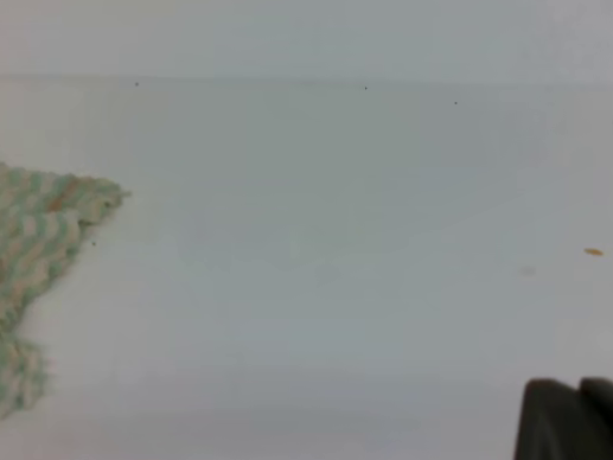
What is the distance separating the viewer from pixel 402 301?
355 millimetres

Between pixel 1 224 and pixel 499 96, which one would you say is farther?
pixel 499 96

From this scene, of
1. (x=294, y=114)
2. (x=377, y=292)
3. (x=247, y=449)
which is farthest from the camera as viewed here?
(x=294, y=114)

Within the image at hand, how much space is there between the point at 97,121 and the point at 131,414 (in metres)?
0.252

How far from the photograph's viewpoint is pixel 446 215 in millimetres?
409

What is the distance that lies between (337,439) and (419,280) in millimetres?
106

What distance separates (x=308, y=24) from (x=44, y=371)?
30.5 centimetres

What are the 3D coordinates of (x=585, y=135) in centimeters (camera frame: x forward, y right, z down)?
(47.5, 17.8, -6.0)

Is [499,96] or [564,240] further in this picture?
[499,96]

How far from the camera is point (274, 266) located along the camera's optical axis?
375mm

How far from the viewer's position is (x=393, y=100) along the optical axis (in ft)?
1.679

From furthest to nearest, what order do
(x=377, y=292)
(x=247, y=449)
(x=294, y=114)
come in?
(x=294, y=114) > (x=377, y=292) > (x=247, y=449)

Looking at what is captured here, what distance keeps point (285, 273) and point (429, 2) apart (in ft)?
0.771

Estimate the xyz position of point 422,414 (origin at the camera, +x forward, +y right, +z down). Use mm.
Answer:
(302, 48, 77)

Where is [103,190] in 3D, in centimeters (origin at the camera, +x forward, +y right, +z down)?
(42.3, -12.0, -2.4)

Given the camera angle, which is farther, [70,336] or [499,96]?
[499,96]

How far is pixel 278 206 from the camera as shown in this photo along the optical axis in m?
0.415

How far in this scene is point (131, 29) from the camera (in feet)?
1.675

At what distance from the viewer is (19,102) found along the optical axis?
0.507 m

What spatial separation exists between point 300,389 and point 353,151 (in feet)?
0.637

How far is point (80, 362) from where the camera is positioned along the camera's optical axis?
1.047 ft

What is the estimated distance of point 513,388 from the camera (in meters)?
0.314

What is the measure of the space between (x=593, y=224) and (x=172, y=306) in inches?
9.07
